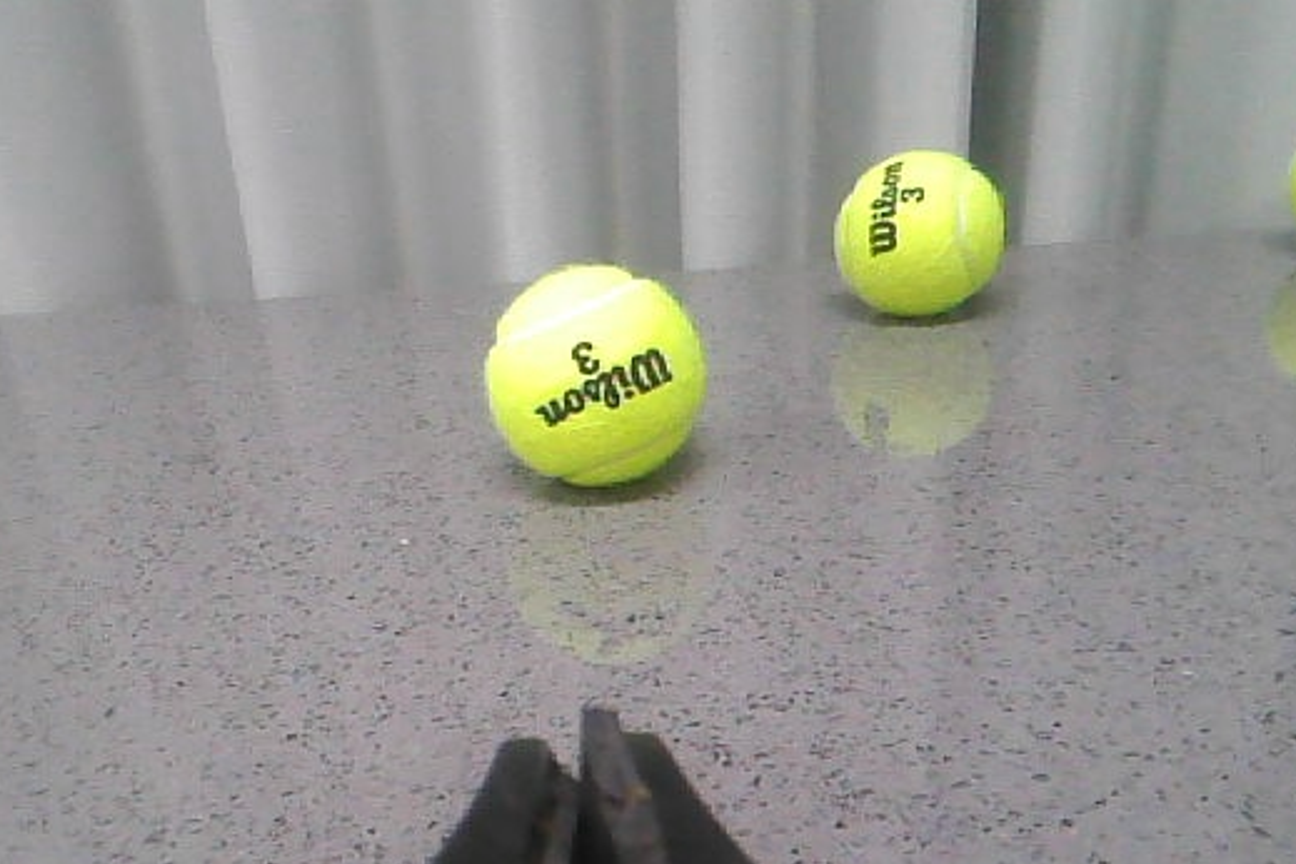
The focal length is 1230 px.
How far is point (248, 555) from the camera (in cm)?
35.7
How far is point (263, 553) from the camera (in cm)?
35.6
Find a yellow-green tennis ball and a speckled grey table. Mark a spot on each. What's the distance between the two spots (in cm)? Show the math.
Yellow-green tennis ball: at (595, 370), depth ≈ 34.6 cm
Speckled grey table: at (101, 747), depth ≈ 27.1 cm
Gap in the image plane ≈ 14.4 cm
Depth gap = 34.6 - 27.1 = 7.5 cm
Distance = √(gap in the image plane² + depth gap²) = √(14.4² + 7.5²) = 16.2 cm
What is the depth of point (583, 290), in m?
0.36
